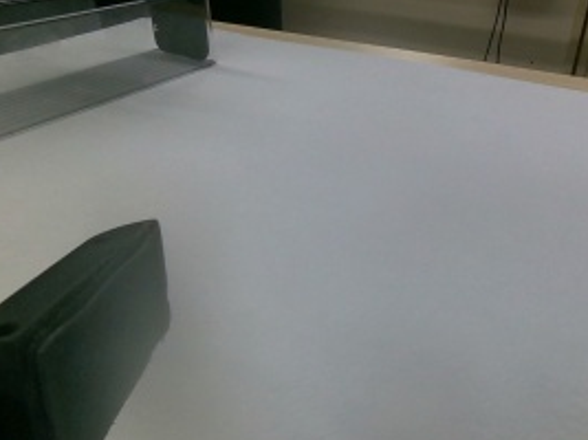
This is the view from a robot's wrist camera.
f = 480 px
**Question:** Is the spot at pixel 346,262 at a shallower depth than the spot at pixel 9,403?
(1) Yes (2) No
**Answer:** 2

**Question:** How far is it from the spot at pixel 538,320 over to the spot at pixel 230,12?
(1) 12.1 inches (2) 25.4 inches (3) 53.7 inches (4) 113.2 inches
**Answer:** 3

**Question:** Can you tell if the spot at pixel 419,31 is closer to the camera than the spot at pixel 514,214?
(1) No (2) Yes
**Answer:** 1

